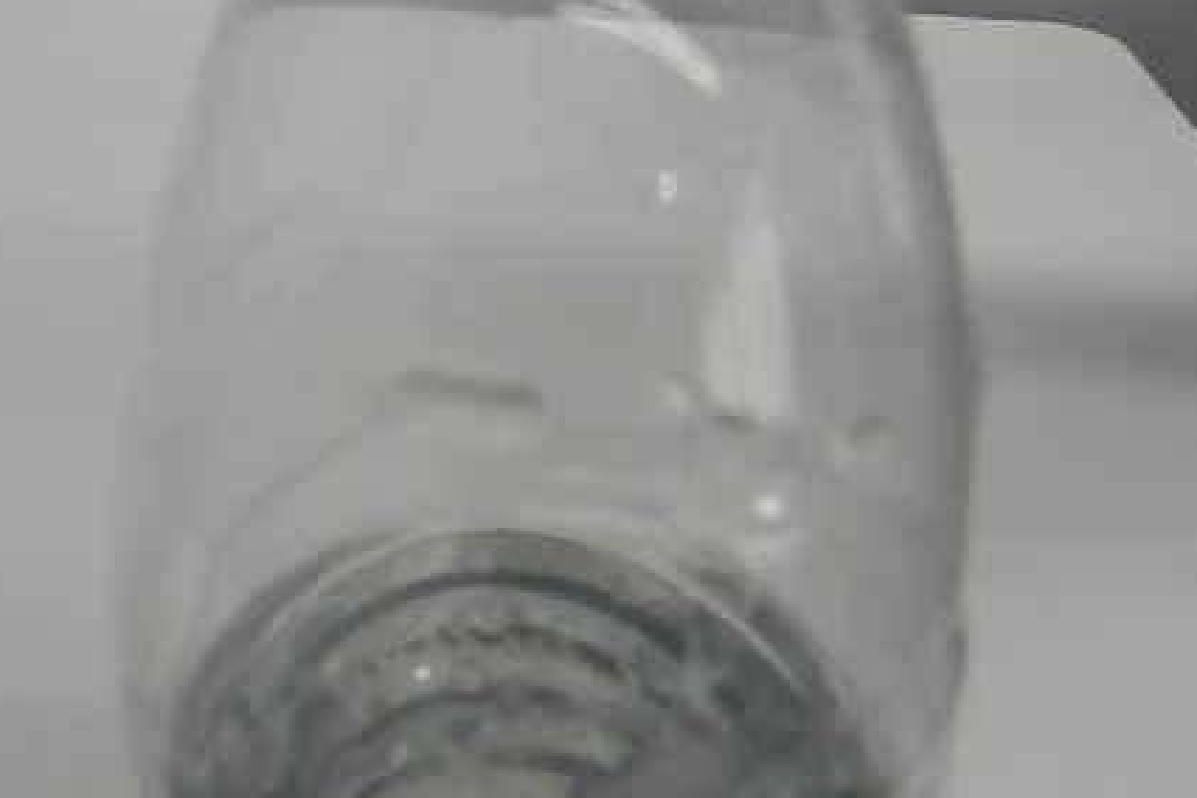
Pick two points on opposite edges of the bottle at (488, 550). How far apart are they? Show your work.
Actual size: about 16.1 cm
Opposite edges: (122, 550), (959, 550)
Apparent size = 959 - 122 = 837 px
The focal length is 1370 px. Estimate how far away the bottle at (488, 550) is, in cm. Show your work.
Depth = focal length * actual size / apparent size = 1370 * 16.1 / 837 = 26.4 cm
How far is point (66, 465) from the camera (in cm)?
27.3
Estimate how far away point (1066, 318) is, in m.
0.36
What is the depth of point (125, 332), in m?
0.32
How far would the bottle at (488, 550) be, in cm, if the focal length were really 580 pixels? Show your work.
Depth = focal length * actual size / apparent size = 580 * 16.1 / 837 = 11.2 cm
